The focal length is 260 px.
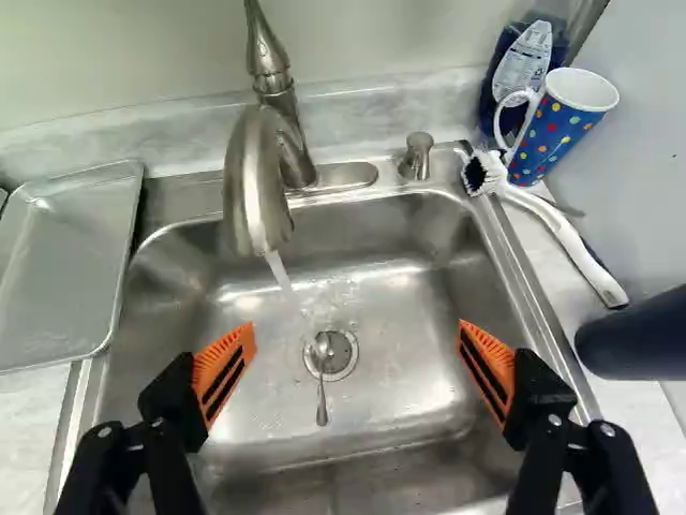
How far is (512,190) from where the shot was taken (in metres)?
0.38

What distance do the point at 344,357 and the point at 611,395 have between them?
15.62 inches

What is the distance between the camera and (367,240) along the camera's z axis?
1.651 ft

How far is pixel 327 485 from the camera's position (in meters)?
0.39

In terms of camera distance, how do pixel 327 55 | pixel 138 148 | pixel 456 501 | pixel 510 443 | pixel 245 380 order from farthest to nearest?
pixel 245 380 > pixel 138 148 > pixel 327 55 > pixel 456 501 > pixel 510 443

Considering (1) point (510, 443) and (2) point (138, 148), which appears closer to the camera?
(1) point (510, 443)

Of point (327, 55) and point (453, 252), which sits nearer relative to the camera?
point (327, 55)

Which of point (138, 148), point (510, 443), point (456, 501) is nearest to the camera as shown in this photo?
point (510, 443)

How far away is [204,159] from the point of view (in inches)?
17.46

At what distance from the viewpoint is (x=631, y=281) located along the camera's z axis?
12.46 inches

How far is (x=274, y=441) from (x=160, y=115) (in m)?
0.57

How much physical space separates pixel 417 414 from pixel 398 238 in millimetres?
328

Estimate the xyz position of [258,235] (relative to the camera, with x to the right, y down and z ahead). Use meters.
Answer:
(-0.067, -0.024, 0.182)

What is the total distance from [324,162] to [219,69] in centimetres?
19.2

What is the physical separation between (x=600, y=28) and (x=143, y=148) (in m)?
0.68

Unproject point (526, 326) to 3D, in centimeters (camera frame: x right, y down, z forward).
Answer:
(22.3, 7.5, 32.8)

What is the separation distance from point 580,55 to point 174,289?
0.71 meters

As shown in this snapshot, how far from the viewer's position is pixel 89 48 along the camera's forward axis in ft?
0.99

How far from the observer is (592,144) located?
0.35 metres

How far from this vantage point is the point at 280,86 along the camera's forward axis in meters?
0.28

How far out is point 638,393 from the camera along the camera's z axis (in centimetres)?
29.0

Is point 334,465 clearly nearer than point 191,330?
Yes

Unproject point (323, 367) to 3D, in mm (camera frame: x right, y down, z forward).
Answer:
(-61, 199, 515)
